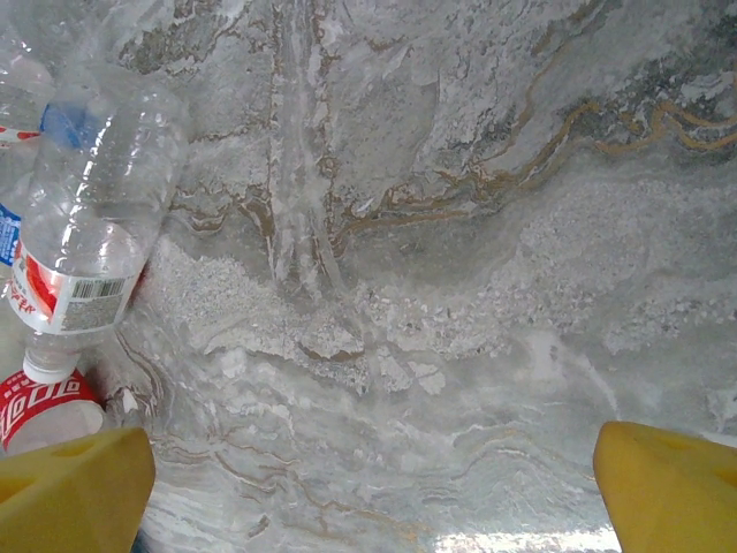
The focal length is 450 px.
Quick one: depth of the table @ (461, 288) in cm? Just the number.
16.9
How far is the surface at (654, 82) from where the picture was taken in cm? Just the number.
12.9
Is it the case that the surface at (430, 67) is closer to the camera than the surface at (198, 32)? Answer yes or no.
yes
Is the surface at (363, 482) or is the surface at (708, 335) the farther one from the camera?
surface at (363, 482)
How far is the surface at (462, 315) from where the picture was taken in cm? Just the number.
16.9
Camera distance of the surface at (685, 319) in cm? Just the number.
12.8
